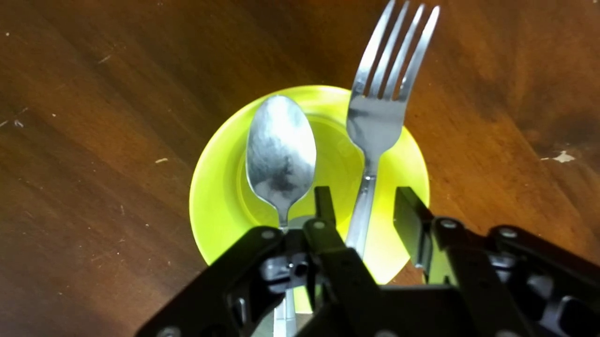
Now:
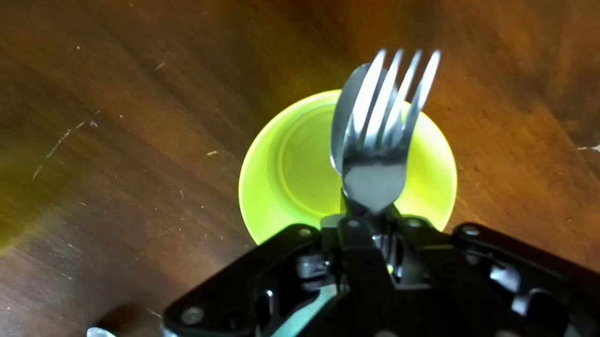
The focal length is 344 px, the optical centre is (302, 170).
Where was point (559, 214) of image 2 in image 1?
[529, 229]
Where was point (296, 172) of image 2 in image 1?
hidden
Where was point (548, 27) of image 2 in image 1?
[504, 37]
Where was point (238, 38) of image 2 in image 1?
[196, 32]
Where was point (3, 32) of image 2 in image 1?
out of view
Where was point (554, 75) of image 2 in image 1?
[513, 84]
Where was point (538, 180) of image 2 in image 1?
[506, 192]
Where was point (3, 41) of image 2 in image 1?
out of view
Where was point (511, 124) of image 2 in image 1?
[476, 133]
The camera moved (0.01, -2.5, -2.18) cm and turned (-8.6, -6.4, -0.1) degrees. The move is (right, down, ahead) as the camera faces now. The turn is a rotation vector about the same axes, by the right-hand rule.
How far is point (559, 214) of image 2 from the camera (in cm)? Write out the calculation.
Same point in image 1: (529, 229)
Lens distortion: small
Corrected for the turn = (529, 229) rotated by (8.6, 6.4, 0.1) degrees = (585, 180)
Disparity in y = 180 − 214 = -34 px
Pixels from centre = 180 − 170 = 10 px
Depth = (focal length × move down − pixels from centre × move ahead) / disparity = (344 × (-2.5) − 10 × (-2.18)) / (-34) = (-860 − (-21.8)) / (-34) = -838.2 / (-34) = 24.7 cm
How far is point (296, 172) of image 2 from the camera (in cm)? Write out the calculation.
Same point in image 1: hidden, so can't triangulate
Depth ≈ 23.3 cm
